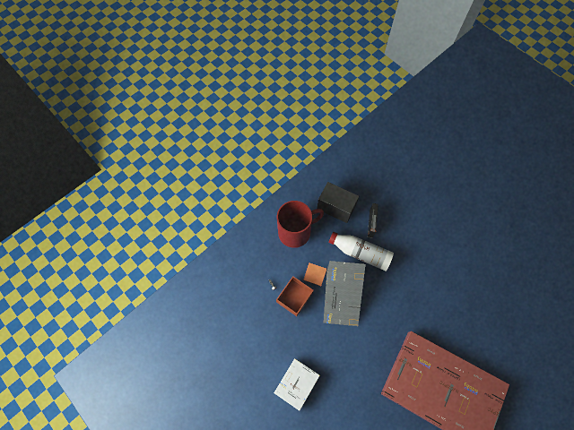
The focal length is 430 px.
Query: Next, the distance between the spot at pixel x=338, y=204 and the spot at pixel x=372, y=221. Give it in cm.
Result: 9.3 cm
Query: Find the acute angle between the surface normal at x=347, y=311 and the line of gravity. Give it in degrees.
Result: 34 deg
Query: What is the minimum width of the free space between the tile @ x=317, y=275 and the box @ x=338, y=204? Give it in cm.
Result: 13.3 cm
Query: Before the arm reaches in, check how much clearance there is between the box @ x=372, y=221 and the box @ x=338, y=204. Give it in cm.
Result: 3.7 cm
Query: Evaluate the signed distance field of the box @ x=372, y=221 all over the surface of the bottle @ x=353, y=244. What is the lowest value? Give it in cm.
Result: 2.2 cm
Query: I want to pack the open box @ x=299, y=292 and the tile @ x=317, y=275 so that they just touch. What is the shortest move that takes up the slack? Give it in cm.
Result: 1.3 cm
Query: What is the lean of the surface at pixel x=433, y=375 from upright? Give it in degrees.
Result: 90 deg
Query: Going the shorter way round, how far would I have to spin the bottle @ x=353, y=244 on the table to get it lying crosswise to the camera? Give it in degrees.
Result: 25 deg
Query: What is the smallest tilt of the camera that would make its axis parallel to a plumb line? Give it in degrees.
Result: 22 deg
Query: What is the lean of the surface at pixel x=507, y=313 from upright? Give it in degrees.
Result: 90 deg
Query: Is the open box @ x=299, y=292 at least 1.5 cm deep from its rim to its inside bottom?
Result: Yes
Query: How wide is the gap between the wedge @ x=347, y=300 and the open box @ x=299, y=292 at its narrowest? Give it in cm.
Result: 3.0 cm
